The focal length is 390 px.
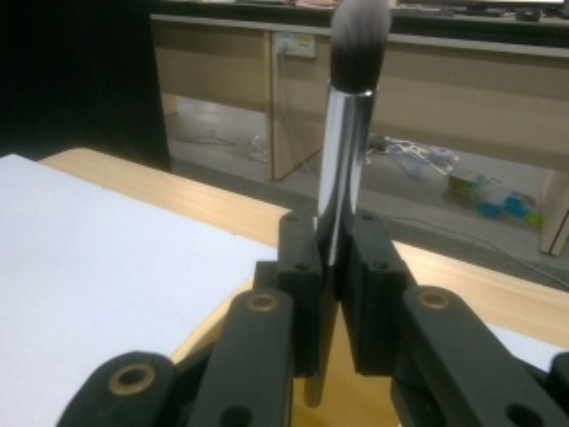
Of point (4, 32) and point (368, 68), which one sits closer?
point (368, 68)

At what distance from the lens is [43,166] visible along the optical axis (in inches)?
20.67

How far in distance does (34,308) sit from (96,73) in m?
1.211

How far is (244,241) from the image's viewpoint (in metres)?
0.371

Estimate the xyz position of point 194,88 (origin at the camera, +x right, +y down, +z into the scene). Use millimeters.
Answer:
(-424, -593, 1836)

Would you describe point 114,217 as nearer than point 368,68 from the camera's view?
No

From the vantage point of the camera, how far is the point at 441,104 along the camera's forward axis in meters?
1.296

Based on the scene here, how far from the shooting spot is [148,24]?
3.794 feet

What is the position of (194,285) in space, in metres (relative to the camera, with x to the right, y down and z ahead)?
(-0.073, 0.059, 0.316)

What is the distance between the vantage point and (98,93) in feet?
4.361

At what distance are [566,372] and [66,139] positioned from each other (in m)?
1.484

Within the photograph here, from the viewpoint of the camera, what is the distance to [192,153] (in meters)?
2.145

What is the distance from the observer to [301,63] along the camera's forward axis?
1.492 m

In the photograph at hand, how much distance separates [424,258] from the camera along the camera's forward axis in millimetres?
368

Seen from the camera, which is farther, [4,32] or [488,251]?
[488,251]

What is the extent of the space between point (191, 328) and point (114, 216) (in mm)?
197

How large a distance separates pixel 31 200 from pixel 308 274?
0.475 metres

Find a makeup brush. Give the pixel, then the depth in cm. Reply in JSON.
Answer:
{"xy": [347, 134], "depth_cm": 7.3}
